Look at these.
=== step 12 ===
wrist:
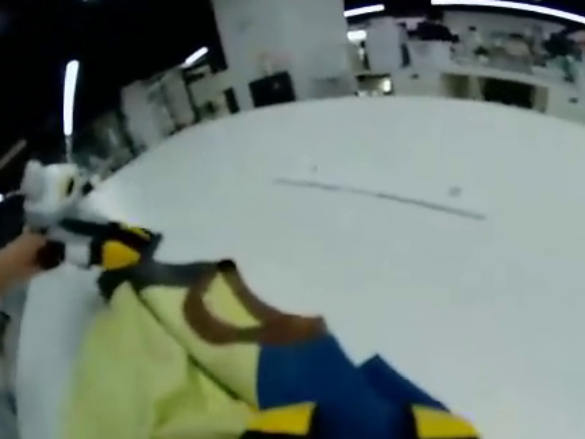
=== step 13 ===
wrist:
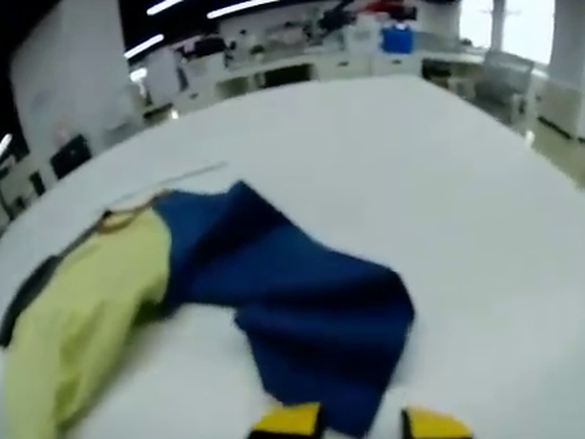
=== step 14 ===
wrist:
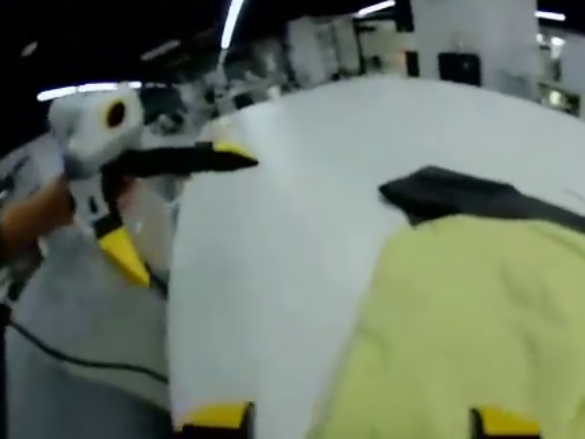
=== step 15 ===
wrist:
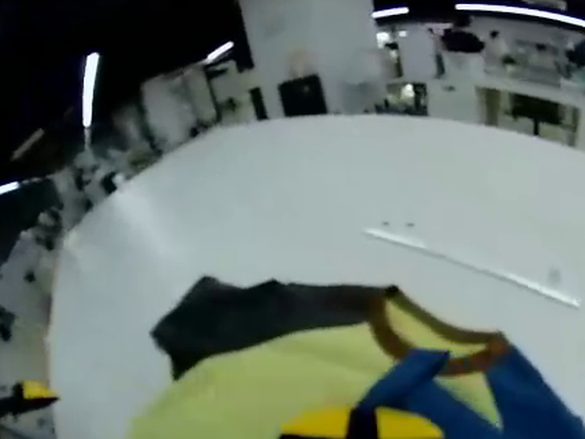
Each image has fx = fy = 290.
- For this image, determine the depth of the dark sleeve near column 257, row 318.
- I'd say 298 millimetres.
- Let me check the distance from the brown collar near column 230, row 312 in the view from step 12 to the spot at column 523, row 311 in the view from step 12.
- About 210 millimetres, straight-line.
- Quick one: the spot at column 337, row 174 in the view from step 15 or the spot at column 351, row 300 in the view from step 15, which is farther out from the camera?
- The spot at column 337, row 174 in the view from step 15 is more distant.
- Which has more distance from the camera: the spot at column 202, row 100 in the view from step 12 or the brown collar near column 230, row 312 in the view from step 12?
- I think the spot at column 202, row 100 in the view from step 12.
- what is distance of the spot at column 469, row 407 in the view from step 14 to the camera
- The camera is 125 millimetres from the spot at column 469, row 407 in the view from step 14.
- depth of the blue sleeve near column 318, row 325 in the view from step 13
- The depth is 136 millimetres.
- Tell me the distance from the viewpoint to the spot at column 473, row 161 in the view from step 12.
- Around 326 millimetres.
